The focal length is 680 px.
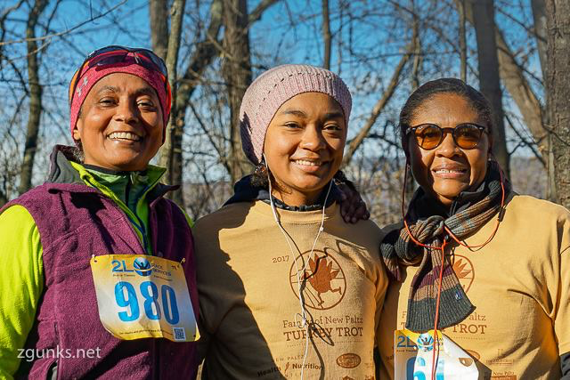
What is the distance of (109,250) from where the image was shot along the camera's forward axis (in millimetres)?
2441

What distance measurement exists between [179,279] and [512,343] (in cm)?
133

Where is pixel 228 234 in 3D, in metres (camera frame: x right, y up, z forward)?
(-0.25, -0.20, 3.01)

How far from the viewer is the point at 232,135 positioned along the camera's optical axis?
19.1ft

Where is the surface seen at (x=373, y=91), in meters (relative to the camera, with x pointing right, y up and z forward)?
(0.95, 1.06, 7.31)

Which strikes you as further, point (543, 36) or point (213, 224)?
point (543, 36)

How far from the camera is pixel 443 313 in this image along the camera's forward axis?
281 centimetres

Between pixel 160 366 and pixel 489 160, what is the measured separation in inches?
67.3

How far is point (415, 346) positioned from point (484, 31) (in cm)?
411

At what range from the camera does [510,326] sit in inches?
107

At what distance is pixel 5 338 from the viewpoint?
2.26 meters

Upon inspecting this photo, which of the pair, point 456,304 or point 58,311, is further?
point 456,304

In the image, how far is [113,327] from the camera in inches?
91.9

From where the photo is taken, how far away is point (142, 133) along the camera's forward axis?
270 centimetres

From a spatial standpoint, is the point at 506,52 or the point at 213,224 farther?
the point at 506,52

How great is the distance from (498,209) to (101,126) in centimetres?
167

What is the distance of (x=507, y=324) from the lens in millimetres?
2713

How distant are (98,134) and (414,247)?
141 centimetres

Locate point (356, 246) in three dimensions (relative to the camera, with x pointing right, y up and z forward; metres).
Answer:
(0.32, -0.25, 3.06)

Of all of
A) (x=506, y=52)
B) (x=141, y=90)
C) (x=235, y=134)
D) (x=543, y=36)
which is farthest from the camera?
(x=506, y=52)

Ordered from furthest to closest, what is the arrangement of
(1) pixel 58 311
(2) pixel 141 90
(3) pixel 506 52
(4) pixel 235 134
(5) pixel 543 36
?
(3) pixel 506 52 > (5) pixel 543 36 > (4) pixel 235 134 > (2) pixel 141 90 > (1) pixel 58 311

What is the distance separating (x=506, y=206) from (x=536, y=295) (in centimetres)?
41

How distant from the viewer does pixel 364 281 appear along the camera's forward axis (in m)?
2.94
